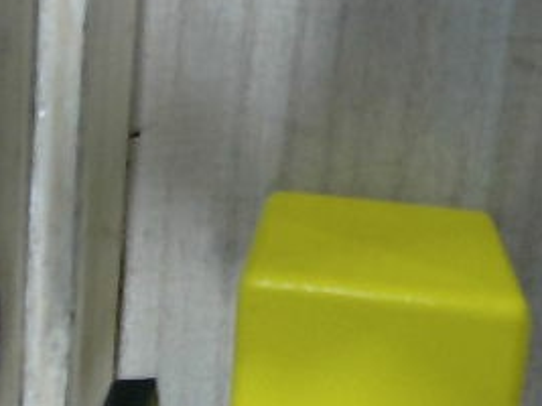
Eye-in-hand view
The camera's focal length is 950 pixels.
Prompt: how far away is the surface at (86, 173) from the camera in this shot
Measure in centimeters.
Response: 17.4

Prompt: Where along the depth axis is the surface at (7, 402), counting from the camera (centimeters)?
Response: 17.1

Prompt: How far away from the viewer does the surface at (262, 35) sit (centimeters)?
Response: 19.3

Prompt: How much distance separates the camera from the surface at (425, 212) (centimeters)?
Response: 19.6

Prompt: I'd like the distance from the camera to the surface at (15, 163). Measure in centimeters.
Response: 15.6

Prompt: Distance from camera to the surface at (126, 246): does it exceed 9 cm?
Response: Yes.

